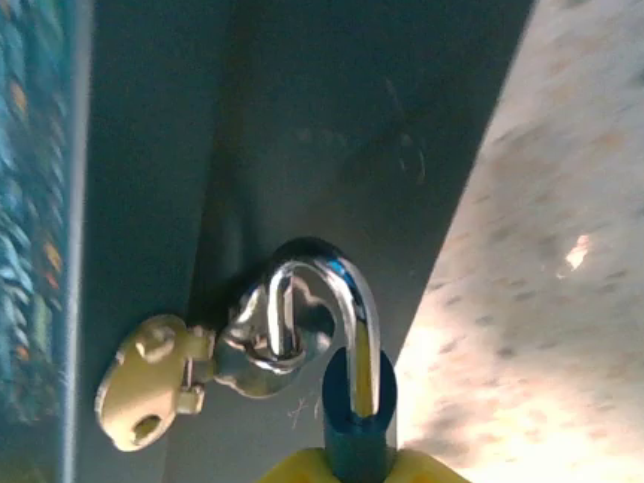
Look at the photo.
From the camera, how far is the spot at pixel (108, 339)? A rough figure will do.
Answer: The spot at pixel (108, 339) sits about 8 centimetres away.
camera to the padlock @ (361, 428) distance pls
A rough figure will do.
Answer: Roughly 8 centimetres from the viewpoint.
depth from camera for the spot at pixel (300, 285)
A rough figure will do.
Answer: The spot at pixel (300, 285) sits about 9 centimetres away.
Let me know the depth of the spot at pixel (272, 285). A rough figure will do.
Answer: 8 centimetres from the camera.
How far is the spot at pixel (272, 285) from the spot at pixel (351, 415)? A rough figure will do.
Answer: Estimated: 2 centimetres.
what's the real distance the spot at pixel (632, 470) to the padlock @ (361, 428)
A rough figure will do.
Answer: Somewhere around 5 centimetres.
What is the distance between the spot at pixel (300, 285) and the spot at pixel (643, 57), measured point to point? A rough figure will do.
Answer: They're about 6 centimetres apart.
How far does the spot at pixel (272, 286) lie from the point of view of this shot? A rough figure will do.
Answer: Estimated at 8 centimetres.
